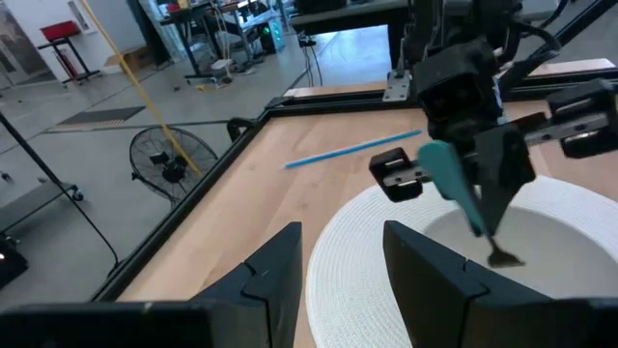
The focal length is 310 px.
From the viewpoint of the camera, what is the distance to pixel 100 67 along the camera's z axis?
562.6 cm

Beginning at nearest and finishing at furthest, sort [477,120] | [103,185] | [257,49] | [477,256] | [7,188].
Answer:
[477,120] → [477,256] → [103,185] → [7,188] → [257,49]

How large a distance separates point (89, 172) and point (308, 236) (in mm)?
3119

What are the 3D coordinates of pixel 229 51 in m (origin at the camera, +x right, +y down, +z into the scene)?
(-1.261, -1.922, 4.774)

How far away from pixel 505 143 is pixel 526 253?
0.128 m

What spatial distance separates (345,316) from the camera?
317 mm

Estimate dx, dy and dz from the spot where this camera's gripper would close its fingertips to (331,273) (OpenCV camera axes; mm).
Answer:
(13, 92, 254)

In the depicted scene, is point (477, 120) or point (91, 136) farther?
point (91, 136)

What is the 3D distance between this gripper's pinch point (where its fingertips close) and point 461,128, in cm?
20.0

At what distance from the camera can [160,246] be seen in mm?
468

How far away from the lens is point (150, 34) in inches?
207.06

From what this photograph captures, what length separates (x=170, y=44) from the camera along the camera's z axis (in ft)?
17.046

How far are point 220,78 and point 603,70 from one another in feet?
14.084

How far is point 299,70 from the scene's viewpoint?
394.3cm

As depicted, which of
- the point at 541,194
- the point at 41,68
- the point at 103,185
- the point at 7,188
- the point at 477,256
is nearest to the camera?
the point at 477,256

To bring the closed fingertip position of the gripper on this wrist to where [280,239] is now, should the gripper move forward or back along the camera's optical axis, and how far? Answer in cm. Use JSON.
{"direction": "back", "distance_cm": 2.0}

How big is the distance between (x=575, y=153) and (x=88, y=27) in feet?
22.808

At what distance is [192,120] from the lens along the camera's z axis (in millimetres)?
3334

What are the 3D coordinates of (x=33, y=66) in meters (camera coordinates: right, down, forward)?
(-4.957, -1.977, 5.518)

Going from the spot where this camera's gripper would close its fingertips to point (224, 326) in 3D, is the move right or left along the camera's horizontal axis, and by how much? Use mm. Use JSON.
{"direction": "left", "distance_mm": 21}

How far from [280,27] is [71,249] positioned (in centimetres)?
431.7

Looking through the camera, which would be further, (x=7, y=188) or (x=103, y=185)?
(x=7, y=188)

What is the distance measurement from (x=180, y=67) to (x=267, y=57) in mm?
1616

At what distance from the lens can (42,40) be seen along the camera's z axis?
17.189ft

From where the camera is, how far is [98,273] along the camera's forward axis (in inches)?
66.59

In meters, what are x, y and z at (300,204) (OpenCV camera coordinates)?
(-0.017, 0.042, 0.483)

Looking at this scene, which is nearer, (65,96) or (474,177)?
(474,177)
